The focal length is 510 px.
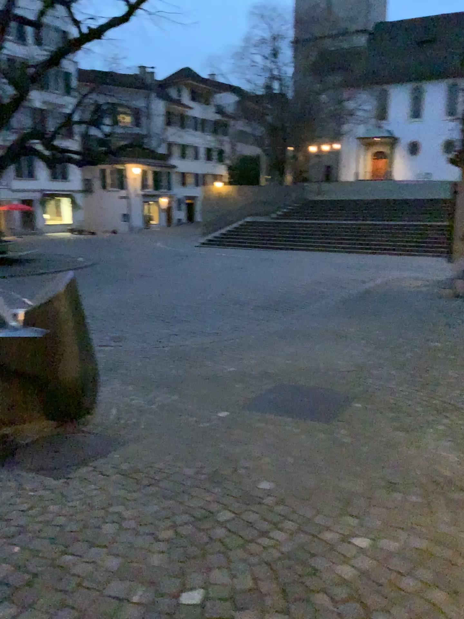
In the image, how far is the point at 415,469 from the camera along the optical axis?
10.1ft

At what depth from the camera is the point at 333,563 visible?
2.19 m

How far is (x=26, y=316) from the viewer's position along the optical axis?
401 cm

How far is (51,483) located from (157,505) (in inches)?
29.0

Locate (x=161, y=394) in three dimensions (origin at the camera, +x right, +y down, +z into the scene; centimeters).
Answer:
(-64, 84, 474)

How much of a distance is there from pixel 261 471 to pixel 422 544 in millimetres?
1051

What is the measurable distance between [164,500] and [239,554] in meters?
0.62

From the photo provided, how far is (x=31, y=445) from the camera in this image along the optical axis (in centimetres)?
366

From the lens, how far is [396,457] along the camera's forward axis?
3256 millimetres

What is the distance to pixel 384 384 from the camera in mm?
4719

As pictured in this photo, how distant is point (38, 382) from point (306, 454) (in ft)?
6.88

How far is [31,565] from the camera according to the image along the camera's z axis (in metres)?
2.18

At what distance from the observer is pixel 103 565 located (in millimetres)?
2162

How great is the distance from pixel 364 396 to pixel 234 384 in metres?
1.23

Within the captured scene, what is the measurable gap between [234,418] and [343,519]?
1640 mm

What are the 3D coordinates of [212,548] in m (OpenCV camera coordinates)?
(-0.08, 1.10, 2.29)

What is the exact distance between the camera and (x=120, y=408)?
4.40 metres

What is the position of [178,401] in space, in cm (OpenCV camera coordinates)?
(-46, 87, 454)
